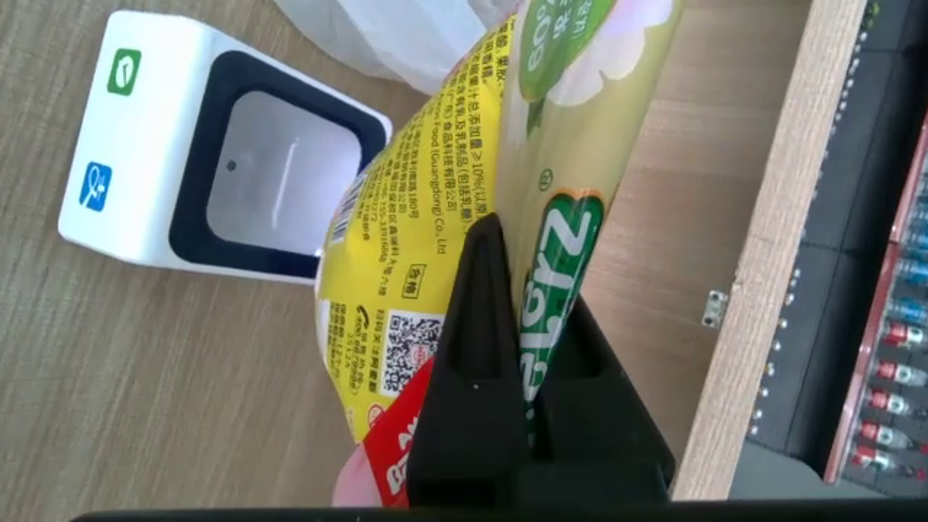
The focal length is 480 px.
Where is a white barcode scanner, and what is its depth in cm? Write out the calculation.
Location: (218, 168)
Endpoints: (198, 271), (256, 51)
Span in pixels = sqrt((256 - 198)^2 + (271 - 51)^2) = 228 px
Real span: about 8.9 cm
Distance = focal length * real span / span in pixels = 480 * 8.9 / 228 = 18.7 cm
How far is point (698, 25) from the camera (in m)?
0.444
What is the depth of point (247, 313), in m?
0.278
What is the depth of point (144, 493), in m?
0.254
